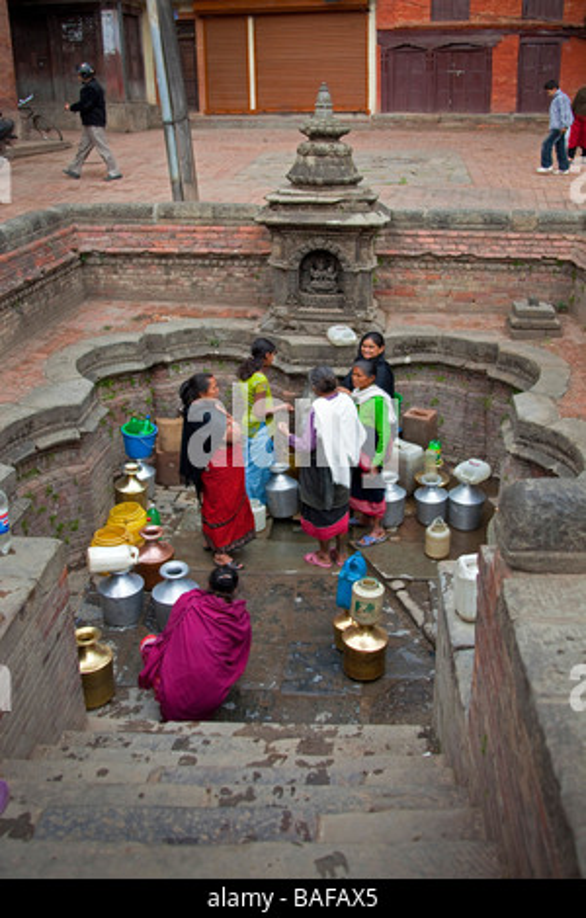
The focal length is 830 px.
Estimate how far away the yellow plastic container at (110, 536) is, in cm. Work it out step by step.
Opposite edges: (90, 542), (130, 542)
Real size ≈ 30.8 cm
Apparent size = 130 − 90 = 40 px
Distance from the camera = focal length × real size / apparent size = 830 × 30.8 / 40 = 639.1 cm
